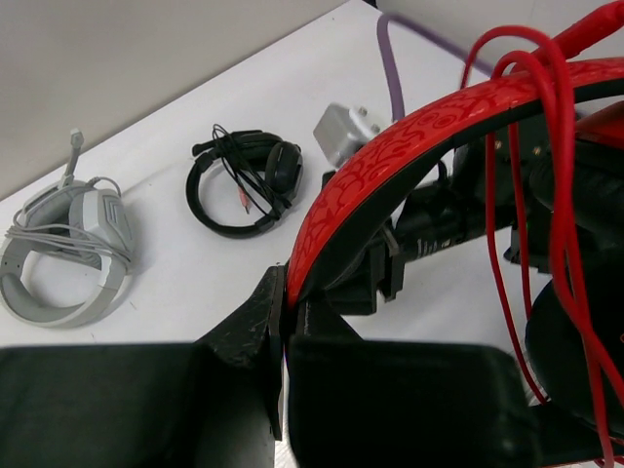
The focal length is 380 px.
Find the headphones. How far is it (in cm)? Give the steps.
Location: (74, 221)
Edge pixels: (22, 207), (124, 276)
Size in the image = √((124 − 22)² + (276 − 207)²) = 123 px
Real size ≈ 16.7 cm
Distance = focal length × real size / size in the image = 380 × 16.7 / 123 = 51.6 cm
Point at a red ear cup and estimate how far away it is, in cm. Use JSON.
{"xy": [553, 341], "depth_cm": 15.9}
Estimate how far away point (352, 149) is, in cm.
22.6
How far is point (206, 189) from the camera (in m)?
0.622
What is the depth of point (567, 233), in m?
0.110
